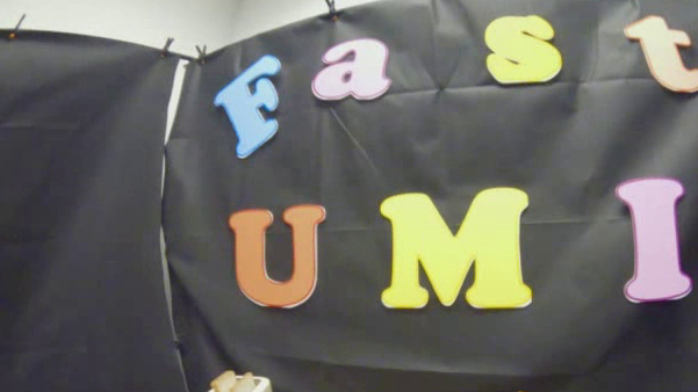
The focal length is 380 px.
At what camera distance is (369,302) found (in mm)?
875

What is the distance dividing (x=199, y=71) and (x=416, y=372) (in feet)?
4.42

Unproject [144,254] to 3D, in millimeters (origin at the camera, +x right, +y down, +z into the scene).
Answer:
(-638, 171, 1016)

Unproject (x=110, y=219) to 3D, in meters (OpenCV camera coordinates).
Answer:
(-0.762, 0.044, 1.011)

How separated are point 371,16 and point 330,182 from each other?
0.65 meters

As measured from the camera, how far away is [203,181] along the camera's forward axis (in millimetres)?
1152

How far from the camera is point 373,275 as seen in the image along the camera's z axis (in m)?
0.89

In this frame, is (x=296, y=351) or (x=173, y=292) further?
(x=173, y=292)

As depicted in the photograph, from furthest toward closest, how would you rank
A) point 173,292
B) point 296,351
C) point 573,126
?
point 173,292 > point 296,351 > point 573,126

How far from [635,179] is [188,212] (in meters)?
1.27

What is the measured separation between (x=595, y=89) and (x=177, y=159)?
1.27m

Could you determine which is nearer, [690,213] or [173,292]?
[690,213]

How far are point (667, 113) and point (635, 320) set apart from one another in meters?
0.59

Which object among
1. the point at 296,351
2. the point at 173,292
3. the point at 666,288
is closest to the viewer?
the point at 666,288

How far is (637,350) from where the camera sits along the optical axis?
566 mm

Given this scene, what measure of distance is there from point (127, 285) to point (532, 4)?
155.8 cm

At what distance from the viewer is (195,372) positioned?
1031mm

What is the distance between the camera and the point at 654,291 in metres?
0.58

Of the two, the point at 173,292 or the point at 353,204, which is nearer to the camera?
the point at 353,204

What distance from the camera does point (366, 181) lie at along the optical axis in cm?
95.8

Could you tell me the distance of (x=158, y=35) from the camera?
4.589ft

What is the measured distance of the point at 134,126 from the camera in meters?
1.06

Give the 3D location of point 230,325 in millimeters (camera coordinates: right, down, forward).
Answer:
(-366, 417, 1010)
